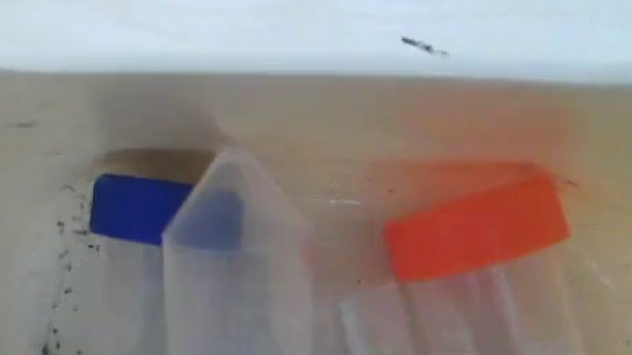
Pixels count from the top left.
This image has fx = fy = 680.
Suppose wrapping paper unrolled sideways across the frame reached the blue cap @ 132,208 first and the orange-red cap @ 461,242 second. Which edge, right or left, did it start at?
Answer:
left
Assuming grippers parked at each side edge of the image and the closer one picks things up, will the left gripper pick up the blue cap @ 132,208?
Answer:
yes
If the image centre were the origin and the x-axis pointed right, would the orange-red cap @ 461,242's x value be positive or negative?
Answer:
positive
